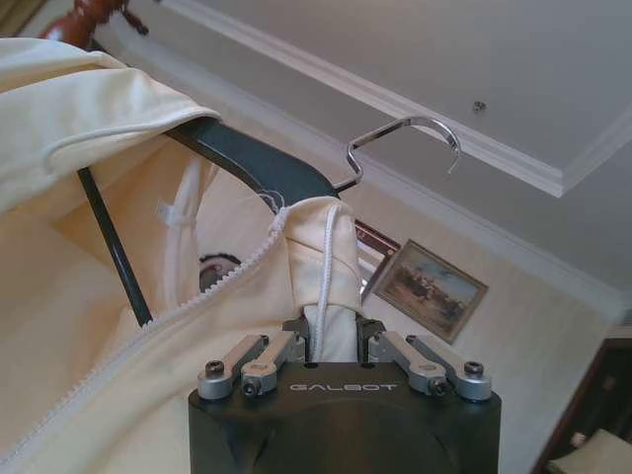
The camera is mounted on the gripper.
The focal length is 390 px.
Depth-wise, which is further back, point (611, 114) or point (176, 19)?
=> point (176, 19)
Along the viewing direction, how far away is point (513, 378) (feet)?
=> 10.5
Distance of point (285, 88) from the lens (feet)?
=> 11.9
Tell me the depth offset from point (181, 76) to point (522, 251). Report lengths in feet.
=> -3.9
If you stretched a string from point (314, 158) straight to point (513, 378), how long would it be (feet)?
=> 8.8
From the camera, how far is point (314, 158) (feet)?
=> 13.0
